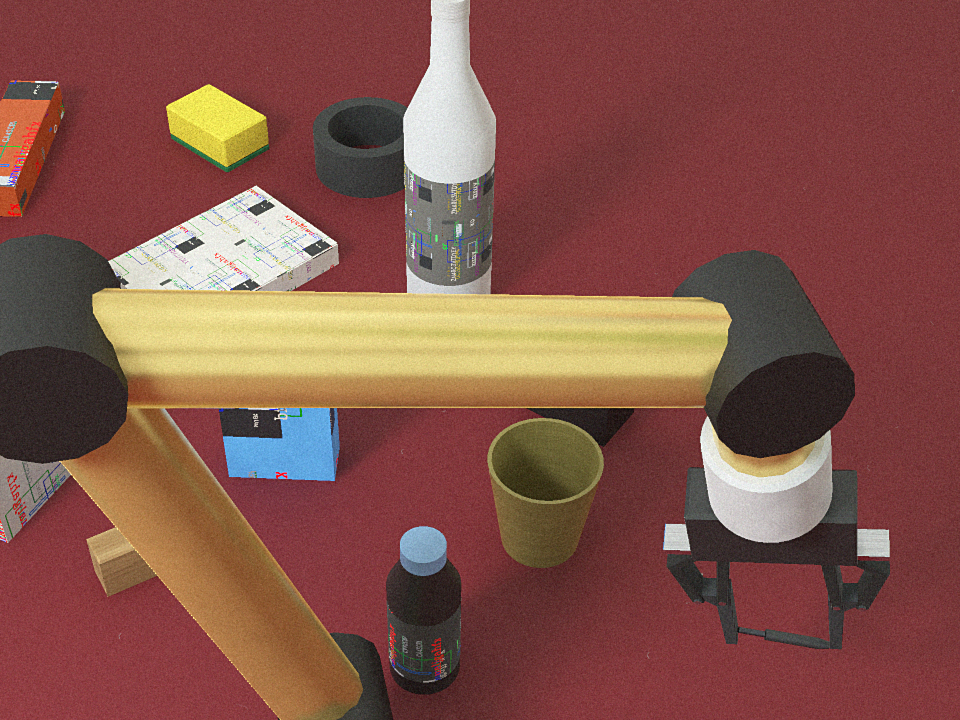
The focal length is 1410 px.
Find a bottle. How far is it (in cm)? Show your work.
Pixel: (449, 166)
Edge pixels: (404, 146), (494, 146)
Span in pixels = 494 - 404 = 90 px
True span ≈ 7.3 cm
Depth = focal length × true span / span in pixels = 1410 × 7.3 / 90 = 114.4 cm
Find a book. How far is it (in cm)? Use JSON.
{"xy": [231, 250], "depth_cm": 128.1}
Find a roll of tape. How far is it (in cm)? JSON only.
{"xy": [358, 131], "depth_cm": 143.4}
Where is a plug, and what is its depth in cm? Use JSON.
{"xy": [787, 638], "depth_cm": 90.7}
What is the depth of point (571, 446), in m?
1.049
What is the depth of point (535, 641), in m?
1.006
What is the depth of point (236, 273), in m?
1.257
